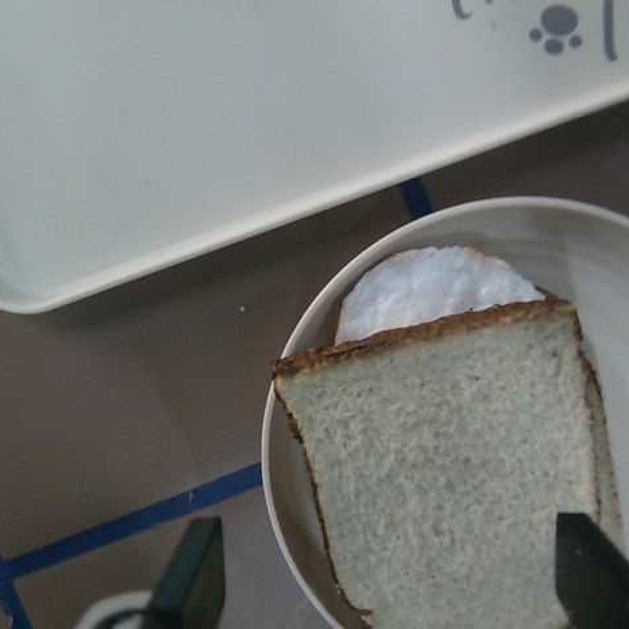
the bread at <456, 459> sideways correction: Right 3.0 cm.
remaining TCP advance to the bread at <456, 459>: 6.0 cm.
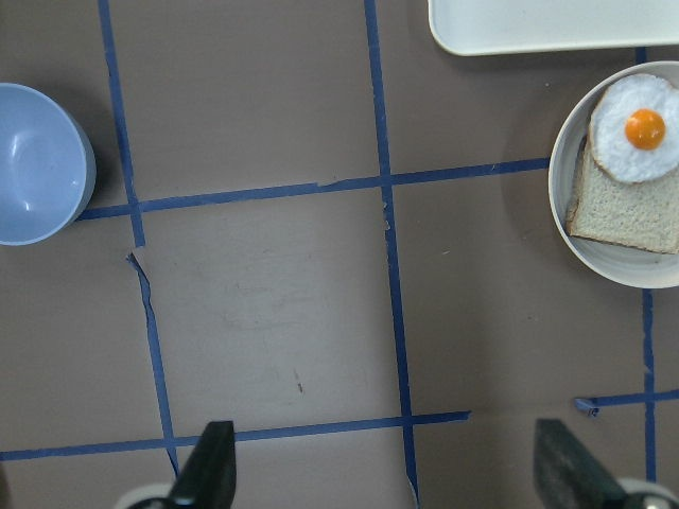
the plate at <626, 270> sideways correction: Right 24.8 cm.
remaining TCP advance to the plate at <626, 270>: 30.0 cm.
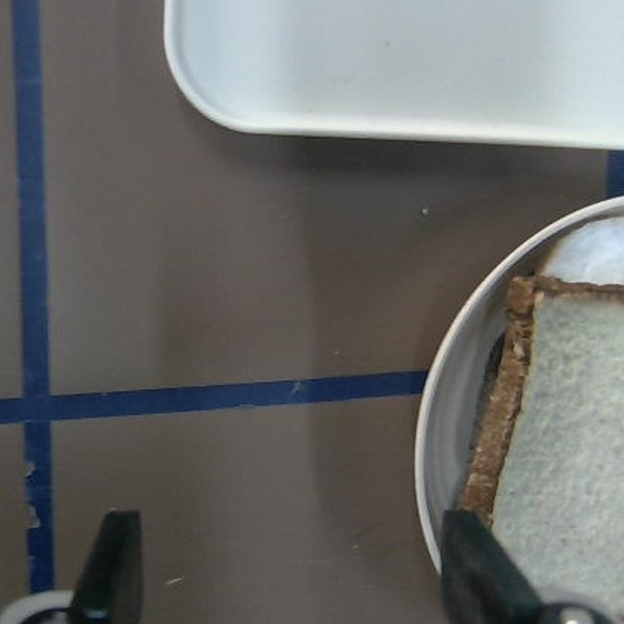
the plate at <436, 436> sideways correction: Right 6.6 cm.
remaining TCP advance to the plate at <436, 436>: 11.4 cm.
